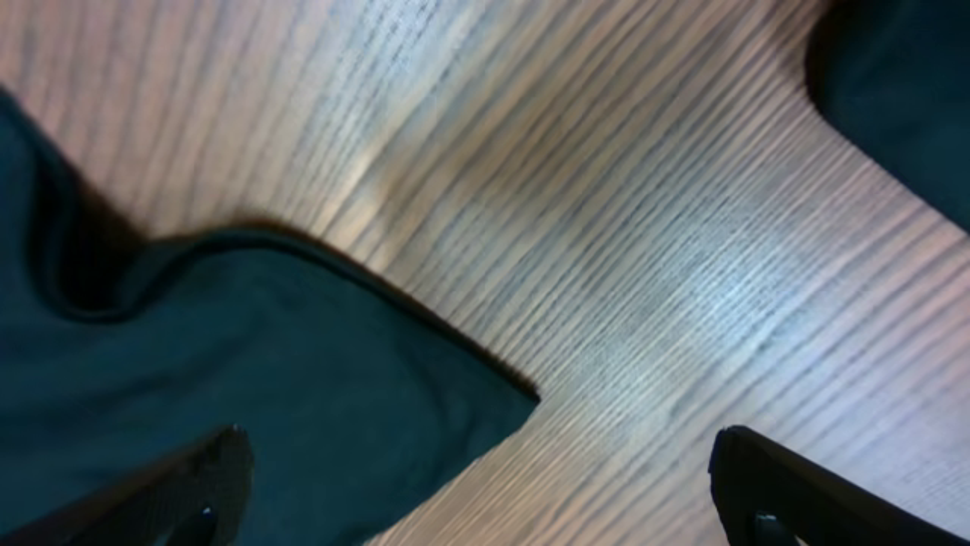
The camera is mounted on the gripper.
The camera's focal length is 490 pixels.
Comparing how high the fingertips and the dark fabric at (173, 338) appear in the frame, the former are lower.
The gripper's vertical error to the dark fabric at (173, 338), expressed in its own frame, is 5 cm down.
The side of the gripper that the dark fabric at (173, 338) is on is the left.
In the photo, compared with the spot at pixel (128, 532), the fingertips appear higher.
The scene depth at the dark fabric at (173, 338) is 22 cm.
